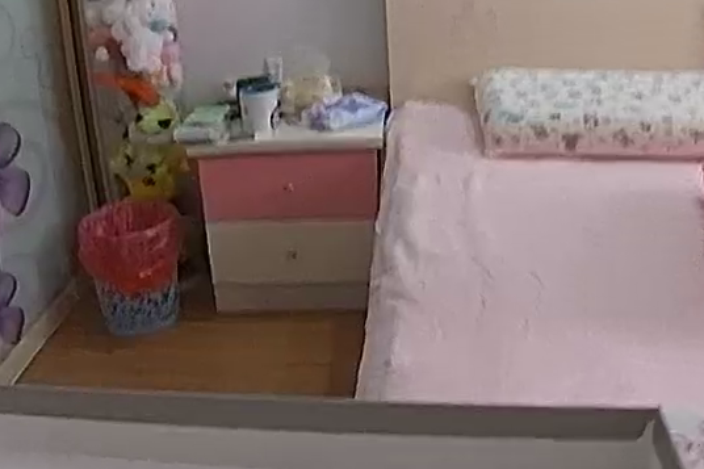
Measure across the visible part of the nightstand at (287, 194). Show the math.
Actual size ≈ 46.1 cm
Edge pixels: (285, 126), (292, 309)
Size in the image = √((292 - 285)² + (309 - 126)²) = 183 px
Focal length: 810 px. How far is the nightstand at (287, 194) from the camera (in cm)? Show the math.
Depth = focal length · actual size / size in the image = 810 · 46.1 / 183 = 204.0 cm
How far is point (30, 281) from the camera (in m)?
1.97
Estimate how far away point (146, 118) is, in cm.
204.3
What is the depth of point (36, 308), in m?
2.00
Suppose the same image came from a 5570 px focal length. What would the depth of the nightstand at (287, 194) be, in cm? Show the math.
Depth = focal length · actual size / size in the image = 5570 · 46.1 / 183 = 1403.2 cm
